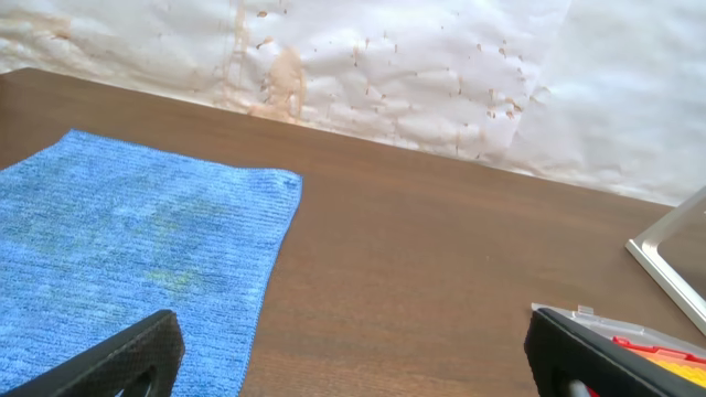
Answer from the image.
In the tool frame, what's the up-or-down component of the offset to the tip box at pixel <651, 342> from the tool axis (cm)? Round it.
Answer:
The tip box at pixel <651, 342> is 20 cm down.
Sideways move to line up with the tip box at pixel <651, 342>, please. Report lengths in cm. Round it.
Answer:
Something like 28 cm right.
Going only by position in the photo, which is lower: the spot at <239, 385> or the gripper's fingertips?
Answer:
In the photo, the spot at <239, 385> appears lower than the gripper's fingertips.
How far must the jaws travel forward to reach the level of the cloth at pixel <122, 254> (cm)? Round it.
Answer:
Approximately 17 cm.
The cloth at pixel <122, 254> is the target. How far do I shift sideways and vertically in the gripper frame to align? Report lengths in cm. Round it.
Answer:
To center the cloth at pixel <122, 254> on the tool axis, the gripper moves 20 cm left and 10 cm down.
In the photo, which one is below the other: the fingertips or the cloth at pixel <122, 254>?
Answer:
In the photo, the fingertips are below the cloth at pixel <122, 254>.
